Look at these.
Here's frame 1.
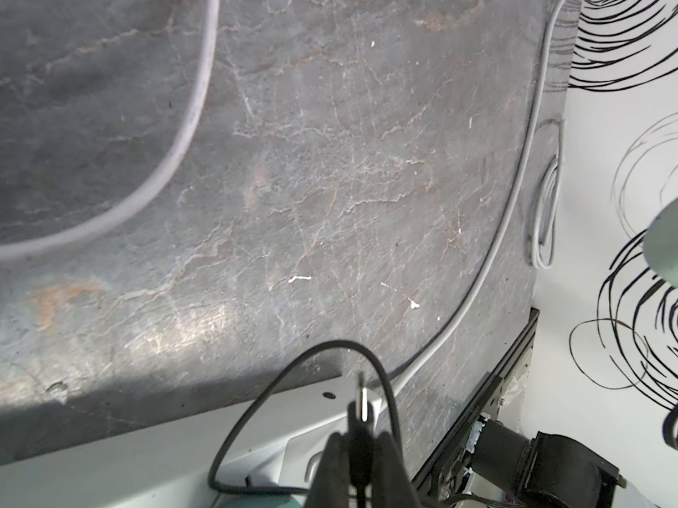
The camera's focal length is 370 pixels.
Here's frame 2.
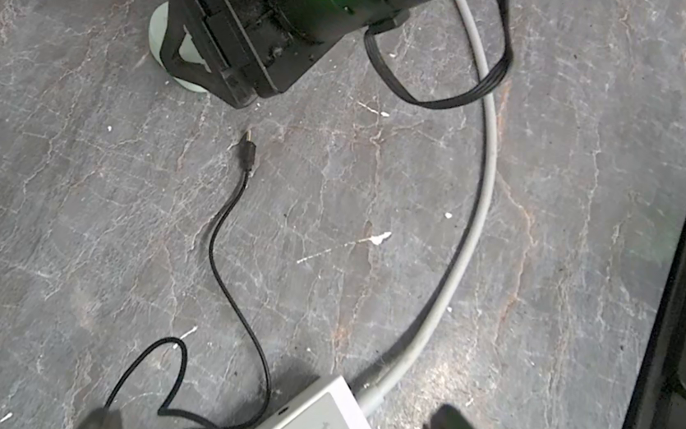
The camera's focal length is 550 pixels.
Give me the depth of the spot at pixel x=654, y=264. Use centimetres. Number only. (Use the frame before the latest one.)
14.8

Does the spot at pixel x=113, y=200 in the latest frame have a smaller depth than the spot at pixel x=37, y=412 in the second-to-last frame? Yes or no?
no

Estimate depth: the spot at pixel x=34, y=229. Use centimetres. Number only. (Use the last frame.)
29.2

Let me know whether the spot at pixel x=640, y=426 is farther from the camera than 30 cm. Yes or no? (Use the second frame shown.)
yes

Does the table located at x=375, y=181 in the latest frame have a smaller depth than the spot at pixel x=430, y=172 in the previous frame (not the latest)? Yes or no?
no

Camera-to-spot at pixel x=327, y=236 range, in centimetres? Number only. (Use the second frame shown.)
35.6

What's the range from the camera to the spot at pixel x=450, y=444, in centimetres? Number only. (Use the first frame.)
43.0

